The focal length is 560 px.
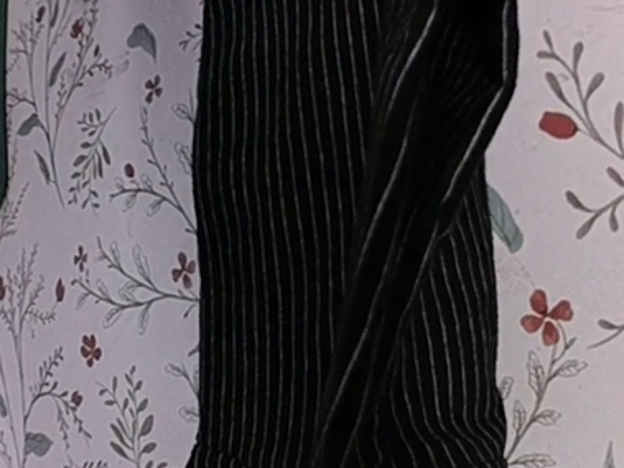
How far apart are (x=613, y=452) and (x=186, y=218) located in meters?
0.176

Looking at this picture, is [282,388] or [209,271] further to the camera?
[209,271]

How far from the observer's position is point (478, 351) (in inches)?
6.03

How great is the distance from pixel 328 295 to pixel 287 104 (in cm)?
6.6

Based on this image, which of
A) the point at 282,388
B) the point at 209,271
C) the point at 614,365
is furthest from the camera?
the point at 209,271

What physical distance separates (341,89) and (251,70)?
0.040m

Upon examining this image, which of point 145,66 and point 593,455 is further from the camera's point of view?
point 145,66

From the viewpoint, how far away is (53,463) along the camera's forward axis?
280 mm

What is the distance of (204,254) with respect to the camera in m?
0.209

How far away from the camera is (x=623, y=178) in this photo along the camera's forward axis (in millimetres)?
137

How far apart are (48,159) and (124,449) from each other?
16.0 centimetres

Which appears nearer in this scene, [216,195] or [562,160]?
[562,160]

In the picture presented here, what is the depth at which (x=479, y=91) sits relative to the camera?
133 millimetres

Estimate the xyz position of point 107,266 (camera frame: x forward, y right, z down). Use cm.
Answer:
(25.2, -9.6, 1.6)

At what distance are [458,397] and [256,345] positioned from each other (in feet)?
0.242

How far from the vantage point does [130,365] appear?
0.241 m

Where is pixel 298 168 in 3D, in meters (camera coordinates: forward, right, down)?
(0.185, -0.004, -0.021)

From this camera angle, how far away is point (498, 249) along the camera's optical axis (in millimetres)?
156

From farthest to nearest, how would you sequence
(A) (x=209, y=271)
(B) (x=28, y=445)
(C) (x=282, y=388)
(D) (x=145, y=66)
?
(B) (x=28, y=445) → (D) (x=145, y=66) → (A) (x=209, y=271) → (C) (x=282, y=388)

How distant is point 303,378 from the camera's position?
0.181m

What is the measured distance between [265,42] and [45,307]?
7.56 inches

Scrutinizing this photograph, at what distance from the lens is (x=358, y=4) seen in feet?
0.573

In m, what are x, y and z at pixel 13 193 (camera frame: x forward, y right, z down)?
(0.309, -0.181, -0.023)
